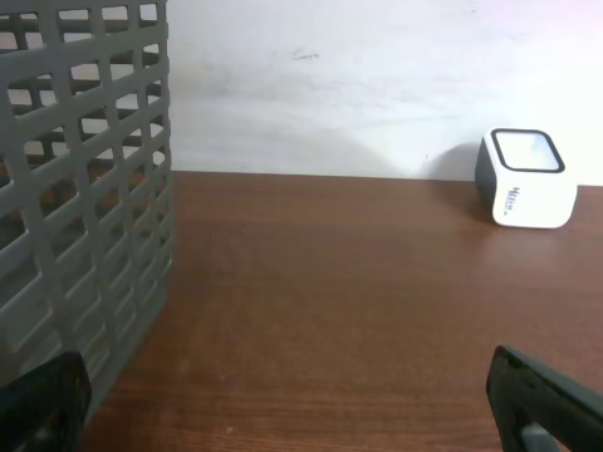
sensor-to-pixel (114,101) distance: 0.221 meters.
est. distance pixel (238,107) to pixel (493,270): 0.412 meters.
pixel (317,354) z-depth: 0.323 meters.
less depth (pixel (592,404) vs pixel (454,79)): Pixel (592,404).
pixel (515,157) z distance from camera: 0.511 meters.
pixel (238,107) depth value: 0.608 meters.
depth to pixel (493,270): 0.425 meters.
